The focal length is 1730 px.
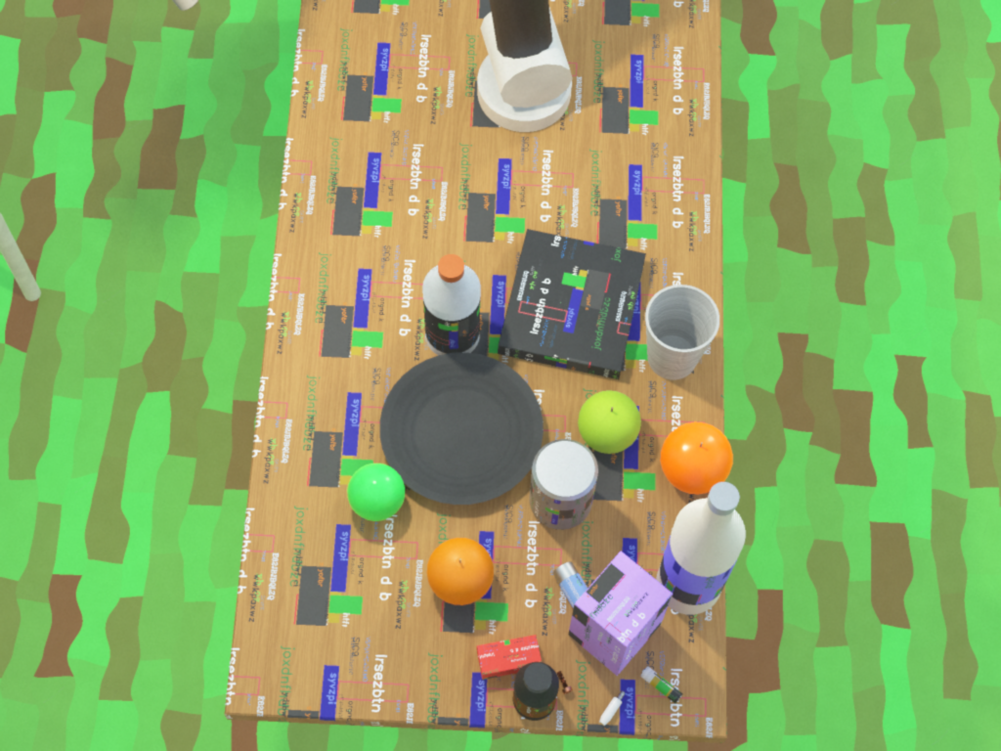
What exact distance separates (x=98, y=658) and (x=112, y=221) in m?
0.776

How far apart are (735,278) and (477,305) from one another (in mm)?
1074

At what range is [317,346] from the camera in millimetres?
2114

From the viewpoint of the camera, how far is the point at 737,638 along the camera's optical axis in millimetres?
2743

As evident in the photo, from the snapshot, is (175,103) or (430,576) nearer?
(430,576)

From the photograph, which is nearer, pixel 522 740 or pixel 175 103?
pixel 522 740

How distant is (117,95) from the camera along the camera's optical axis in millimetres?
3121

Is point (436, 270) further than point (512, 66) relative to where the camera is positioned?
No

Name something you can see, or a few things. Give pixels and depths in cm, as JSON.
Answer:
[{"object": "bottle", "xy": [452, 307], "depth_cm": 198.8}]

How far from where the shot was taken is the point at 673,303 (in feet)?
6.760

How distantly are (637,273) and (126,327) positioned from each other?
113.9cm

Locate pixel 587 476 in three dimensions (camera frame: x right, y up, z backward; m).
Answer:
(0.098, -0.113, -1.936)

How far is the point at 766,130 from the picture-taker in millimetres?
3115

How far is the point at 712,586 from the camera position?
74.37 inches

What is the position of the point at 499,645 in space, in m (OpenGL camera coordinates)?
(-0.002, -0.304, -1.948)

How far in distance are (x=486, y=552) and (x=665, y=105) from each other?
0.669 m

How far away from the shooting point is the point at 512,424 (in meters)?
2.071

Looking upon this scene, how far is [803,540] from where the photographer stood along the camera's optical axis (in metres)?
2.809
